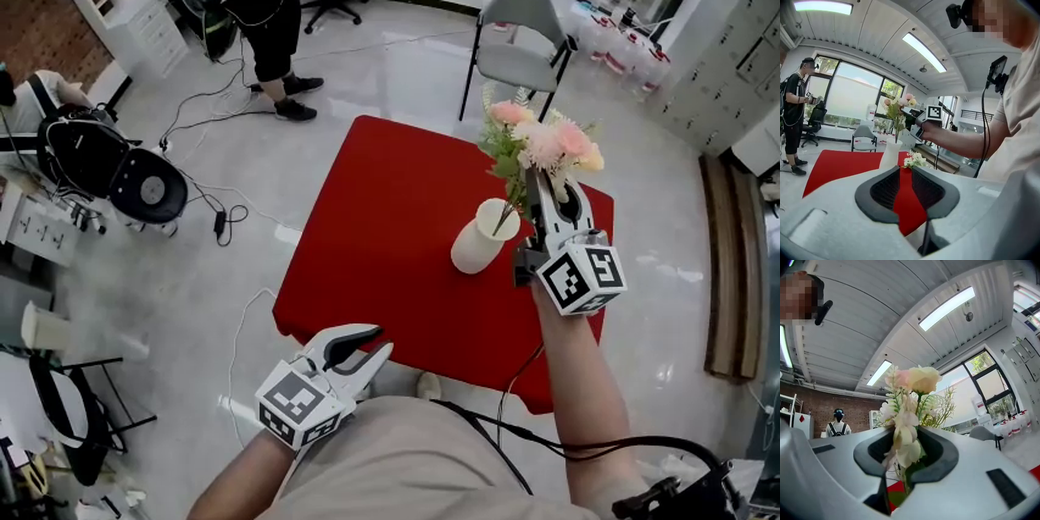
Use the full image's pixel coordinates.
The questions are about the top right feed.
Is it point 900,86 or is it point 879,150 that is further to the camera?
point 900,86

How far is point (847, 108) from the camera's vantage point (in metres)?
2.127

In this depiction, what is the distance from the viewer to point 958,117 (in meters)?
4.419

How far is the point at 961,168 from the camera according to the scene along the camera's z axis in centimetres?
215.9

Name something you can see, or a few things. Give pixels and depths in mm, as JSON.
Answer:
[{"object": "vase", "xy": [890, 154], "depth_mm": 344}]

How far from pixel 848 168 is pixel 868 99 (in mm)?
2750

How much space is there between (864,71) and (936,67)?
2409mm

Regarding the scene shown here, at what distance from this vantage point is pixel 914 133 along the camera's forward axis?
0.314 metres

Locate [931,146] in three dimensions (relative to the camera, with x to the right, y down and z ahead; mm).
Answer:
(1097, 822, 3699)

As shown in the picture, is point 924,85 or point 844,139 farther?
point 924,85

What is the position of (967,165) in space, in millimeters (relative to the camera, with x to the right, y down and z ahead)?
(2081, 1298, 2267)

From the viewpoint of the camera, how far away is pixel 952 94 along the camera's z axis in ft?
8.844

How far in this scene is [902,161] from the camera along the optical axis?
63.5cm

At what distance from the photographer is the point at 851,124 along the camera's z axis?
235.9cm

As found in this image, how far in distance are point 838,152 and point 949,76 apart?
10.312ft

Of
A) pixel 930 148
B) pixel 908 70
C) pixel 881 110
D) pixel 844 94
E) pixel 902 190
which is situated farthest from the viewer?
pixel 930 148

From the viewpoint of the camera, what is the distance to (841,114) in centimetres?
203.6

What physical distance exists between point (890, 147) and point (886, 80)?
3.177 meters
